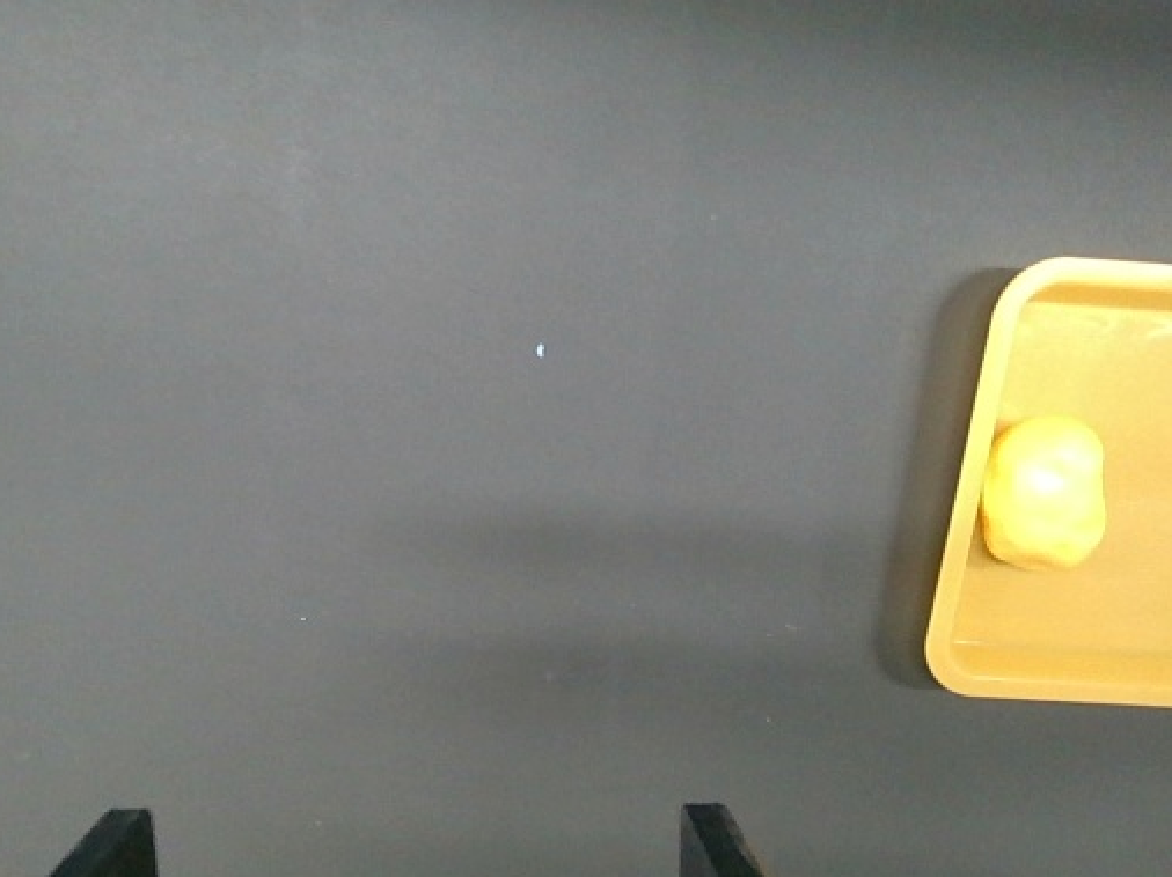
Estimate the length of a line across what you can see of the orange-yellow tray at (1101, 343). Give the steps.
Physical span ≈ 27.2 cm
Edge pixels: (1067, 700), (1091, 259)
Span in the image = √((1091 - 1067)² + (700 - 259)²) = 442 px
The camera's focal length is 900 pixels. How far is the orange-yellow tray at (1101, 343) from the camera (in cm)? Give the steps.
Distance = focal length × physical span / span in the image = 900 × 27.2 / 442 = 55.4 cm
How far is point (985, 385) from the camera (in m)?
0.509
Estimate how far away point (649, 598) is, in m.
0.569
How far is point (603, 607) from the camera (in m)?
0.570
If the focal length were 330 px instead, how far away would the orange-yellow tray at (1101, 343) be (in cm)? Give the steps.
Distance = focal length × physical span / span in the image = 330 × 27.2 / 442 = 20.3 cm
